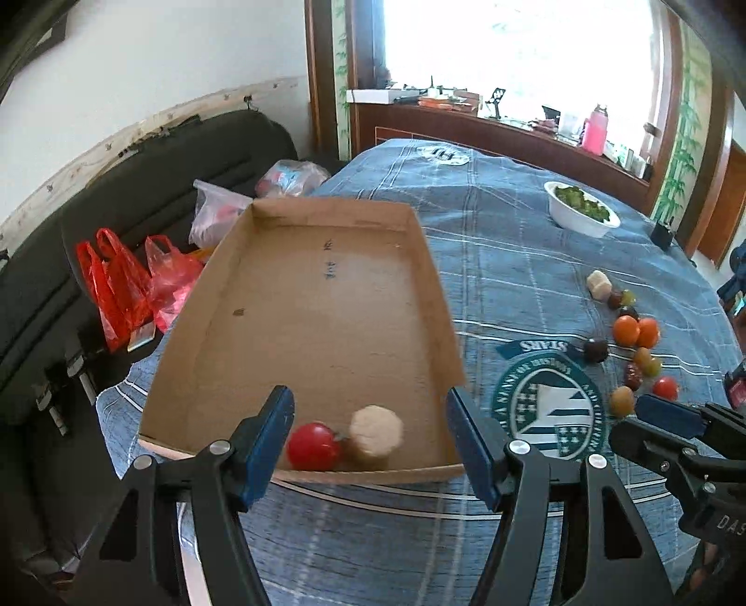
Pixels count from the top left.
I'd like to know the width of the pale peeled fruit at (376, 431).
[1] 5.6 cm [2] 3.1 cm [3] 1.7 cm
2
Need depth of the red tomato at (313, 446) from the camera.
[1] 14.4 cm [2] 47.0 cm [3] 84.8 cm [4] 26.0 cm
1
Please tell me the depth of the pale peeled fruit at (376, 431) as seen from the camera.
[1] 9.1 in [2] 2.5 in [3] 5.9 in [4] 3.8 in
3
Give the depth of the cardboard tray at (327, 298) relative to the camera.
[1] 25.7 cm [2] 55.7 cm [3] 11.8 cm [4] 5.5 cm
1
